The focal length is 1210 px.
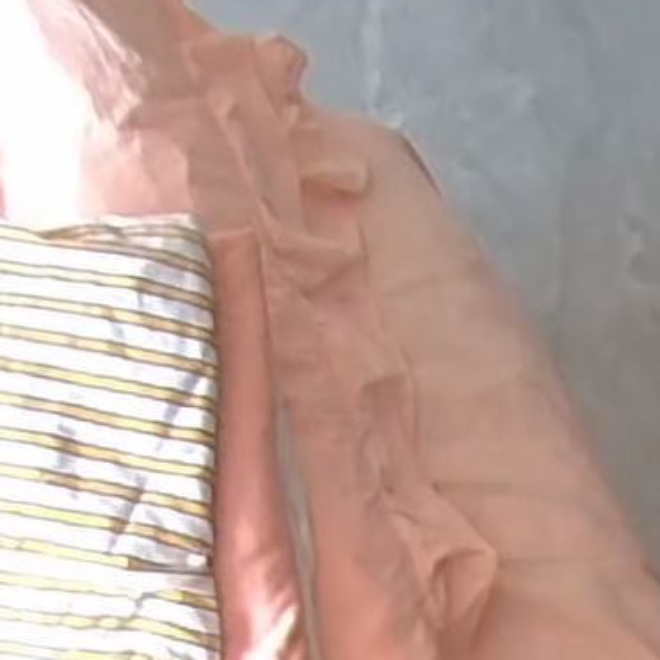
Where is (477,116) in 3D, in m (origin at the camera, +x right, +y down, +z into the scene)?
(0.218, -0.315, 1.829)

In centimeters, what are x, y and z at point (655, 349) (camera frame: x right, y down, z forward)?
(38.8, 2.4, 145.4)

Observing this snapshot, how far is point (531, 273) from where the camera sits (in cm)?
158.8

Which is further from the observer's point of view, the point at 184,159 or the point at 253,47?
the point at 253,47

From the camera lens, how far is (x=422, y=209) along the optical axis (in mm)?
884

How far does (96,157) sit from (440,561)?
30.0 cm

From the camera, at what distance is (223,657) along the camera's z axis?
1.681 feet

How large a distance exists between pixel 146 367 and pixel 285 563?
0.11m

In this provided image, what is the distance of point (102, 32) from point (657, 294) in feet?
3.15

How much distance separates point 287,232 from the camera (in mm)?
742

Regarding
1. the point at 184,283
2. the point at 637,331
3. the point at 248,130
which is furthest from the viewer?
the point at 637,331

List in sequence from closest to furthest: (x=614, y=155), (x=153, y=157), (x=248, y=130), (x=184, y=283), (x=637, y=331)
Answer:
(x=184, y=283) < (x=153, y=157) < (x=248, y=130) < (x=637, y=331) < (x=614, y=155)

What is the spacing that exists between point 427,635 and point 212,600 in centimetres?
12.1

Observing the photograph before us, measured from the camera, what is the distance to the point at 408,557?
0.61 m

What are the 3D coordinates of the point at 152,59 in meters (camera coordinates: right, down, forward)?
(-0.109, -0.164, 0.748)

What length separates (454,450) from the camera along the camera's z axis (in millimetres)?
716

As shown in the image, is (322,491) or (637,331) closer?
(322,491)

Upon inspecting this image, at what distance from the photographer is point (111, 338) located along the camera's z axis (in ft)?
1.79

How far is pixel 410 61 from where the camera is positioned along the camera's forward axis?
70.13 inches

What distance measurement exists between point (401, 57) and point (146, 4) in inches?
40.81

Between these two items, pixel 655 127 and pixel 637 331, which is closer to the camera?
pixel 637 331

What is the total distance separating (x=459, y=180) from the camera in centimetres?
171.1

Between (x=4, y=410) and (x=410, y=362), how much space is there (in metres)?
0.29
